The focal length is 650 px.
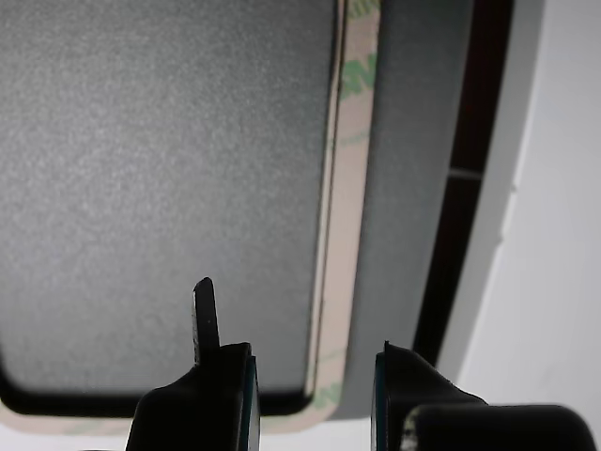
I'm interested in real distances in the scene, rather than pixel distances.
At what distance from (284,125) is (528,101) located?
122 millimetres

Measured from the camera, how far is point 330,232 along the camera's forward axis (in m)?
0.226

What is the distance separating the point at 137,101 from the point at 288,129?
0.053m

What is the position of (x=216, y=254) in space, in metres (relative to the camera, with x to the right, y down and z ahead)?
(-0.035, 0.005, 0.235)

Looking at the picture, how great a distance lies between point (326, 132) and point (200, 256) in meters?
0.064

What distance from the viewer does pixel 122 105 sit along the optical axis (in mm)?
203

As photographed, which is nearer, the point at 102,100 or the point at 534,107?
the point at 102,100

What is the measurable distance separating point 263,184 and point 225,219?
1.9cm

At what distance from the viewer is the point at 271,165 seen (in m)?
0.223

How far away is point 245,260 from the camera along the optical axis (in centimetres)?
23.9

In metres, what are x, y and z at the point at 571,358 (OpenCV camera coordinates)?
(0.150, 0.068, 0.339)

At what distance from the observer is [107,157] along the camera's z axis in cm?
21.1

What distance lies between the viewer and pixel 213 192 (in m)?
0.224

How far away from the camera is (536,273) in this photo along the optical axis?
1.010ft

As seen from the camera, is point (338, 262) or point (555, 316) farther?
point (555, 316)

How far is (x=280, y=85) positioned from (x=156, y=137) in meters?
0.045

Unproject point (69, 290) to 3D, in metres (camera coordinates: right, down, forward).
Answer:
(-0.093, 0.019, 0.233)

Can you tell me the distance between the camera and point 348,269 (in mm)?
236

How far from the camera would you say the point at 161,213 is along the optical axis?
22.5 centimetres

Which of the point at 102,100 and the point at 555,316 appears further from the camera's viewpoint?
the point at 555,316

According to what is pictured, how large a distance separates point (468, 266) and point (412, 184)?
110mm
